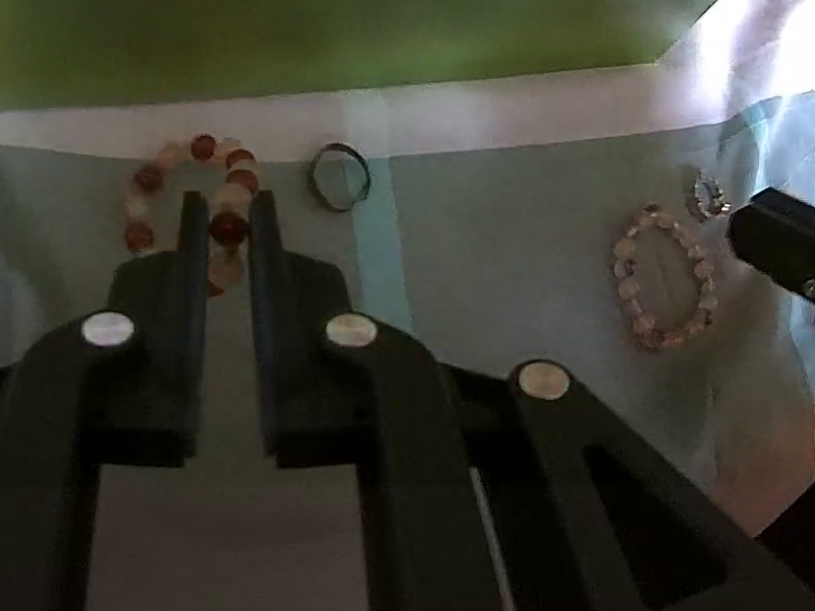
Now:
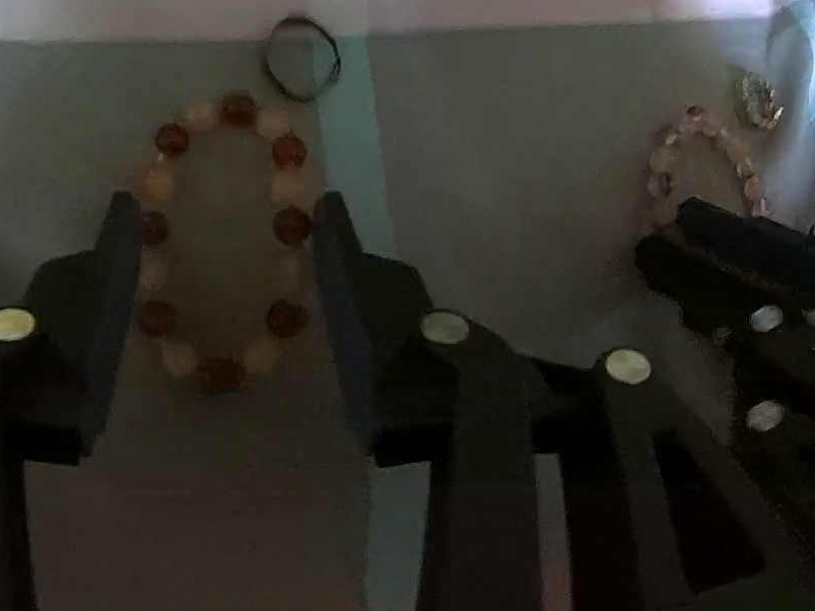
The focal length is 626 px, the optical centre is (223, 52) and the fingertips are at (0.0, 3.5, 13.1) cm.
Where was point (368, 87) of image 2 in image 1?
[392, 200]
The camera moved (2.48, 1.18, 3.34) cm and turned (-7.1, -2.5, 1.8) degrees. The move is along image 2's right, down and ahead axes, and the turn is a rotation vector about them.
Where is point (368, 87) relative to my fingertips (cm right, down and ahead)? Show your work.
Same point in image 1: (392, 200)
Lens distortion: too large to triangulate
Depth ≈ 15.2 cm
Right of the camera = (x - centre x) × depth / focal length = (368 - 223) × 15.2 / 626 = 3.5 cm
Down from the camera = (y - centre y) × depth / focal length = (87 - 52) × 15.2 / 626 = 0.8 cm
Offset = (right, down, depth) - fingertips = (3.5, 0.8, 15.2) - (0.0, 3.5, 13.1) = (3.5, -2.7, 2.1) cm
Between the fingers? no
